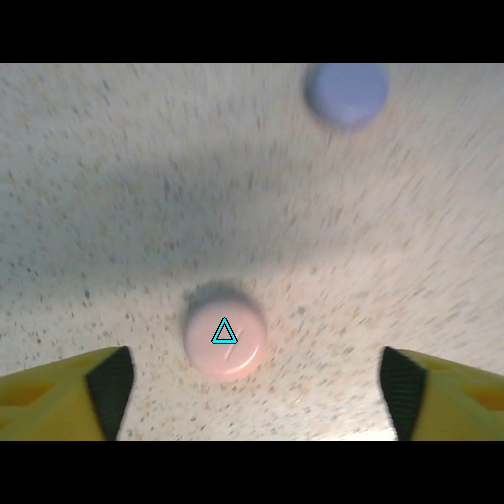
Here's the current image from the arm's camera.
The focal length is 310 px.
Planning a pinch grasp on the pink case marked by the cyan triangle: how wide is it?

4.9 cm

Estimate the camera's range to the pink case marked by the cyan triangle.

18.3 cm

